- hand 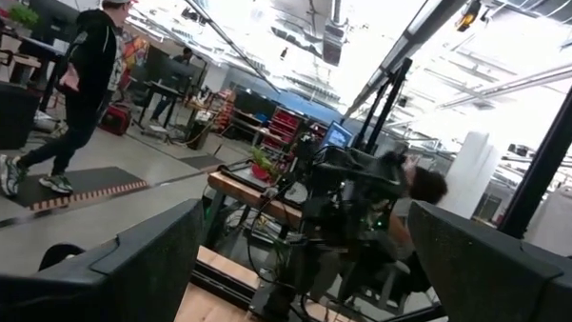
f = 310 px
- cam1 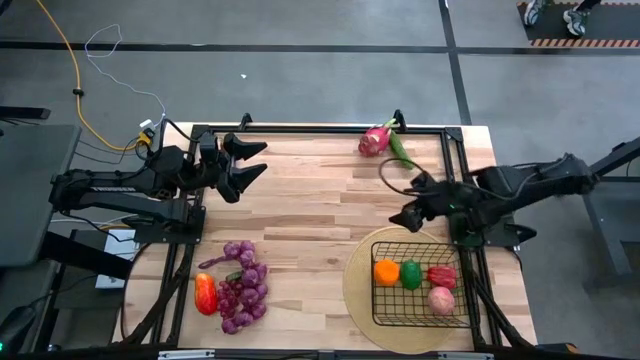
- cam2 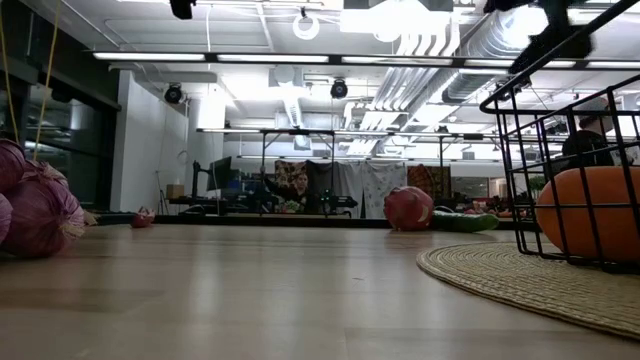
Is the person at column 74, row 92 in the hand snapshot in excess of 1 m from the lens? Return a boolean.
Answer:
True
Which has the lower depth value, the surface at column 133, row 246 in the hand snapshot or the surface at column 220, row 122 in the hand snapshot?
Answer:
the surface at column 133, row 246 in the hand snapshot
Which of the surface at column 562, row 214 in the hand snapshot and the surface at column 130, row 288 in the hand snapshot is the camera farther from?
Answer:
The surface at column 562, row 214 in the hand snapshot.
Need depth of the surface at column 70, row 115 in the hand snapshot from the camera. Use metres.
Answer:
Somewhere near 2.33 m.
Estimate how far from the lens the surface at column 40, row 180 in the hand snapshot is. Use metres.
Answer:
The surface at column 40, row 180 in the hand snapshot sits about 2.58 m away.
